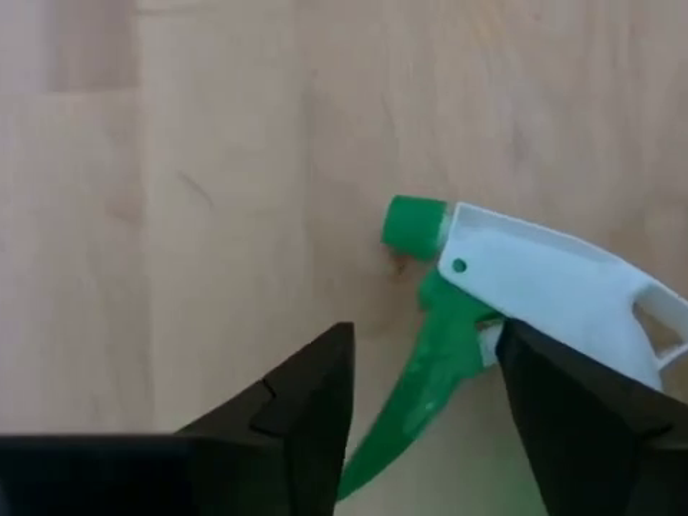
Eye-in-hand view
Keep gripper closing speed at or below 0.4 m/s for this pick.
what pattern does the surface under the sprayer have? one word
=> Woodgrain
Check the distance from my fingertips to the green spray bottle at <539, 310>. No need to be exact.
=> 26 mm.
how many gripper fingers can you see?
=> Two
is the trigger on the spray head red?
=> No, it's green
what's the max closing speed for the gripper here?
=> 0.4 m/s
